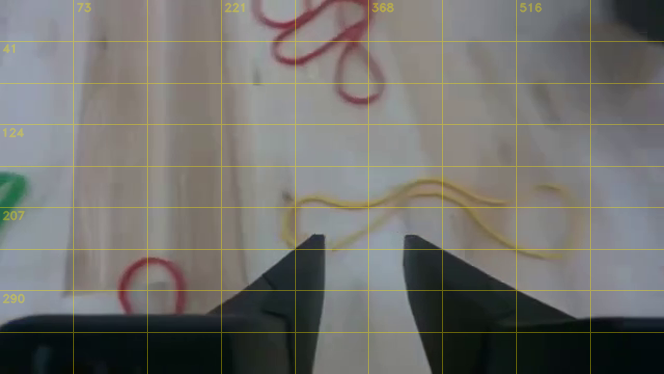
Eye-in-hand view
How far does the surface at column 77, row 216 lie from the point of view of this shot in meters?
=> 0.159 m
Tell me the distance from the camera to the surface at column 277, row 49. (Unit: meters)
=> 0.200 m
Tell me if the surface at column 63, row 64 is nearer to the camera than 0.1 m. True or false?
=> false
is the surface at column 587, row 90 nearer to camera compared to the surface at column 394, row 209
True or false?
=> false
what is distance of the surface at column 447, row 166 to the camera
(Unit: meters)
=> 0.179 m
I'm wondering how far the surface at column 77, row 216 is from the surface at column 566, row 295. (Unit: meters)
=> 0.236 m
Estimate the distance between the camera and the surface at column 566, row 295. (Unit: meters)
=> 0.158 m
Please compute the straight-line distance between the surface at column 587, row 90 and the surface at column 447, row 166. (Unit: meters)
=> 0.108 m
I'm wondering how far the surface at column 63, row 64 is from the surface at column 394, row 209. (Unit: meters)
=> 0.201 m
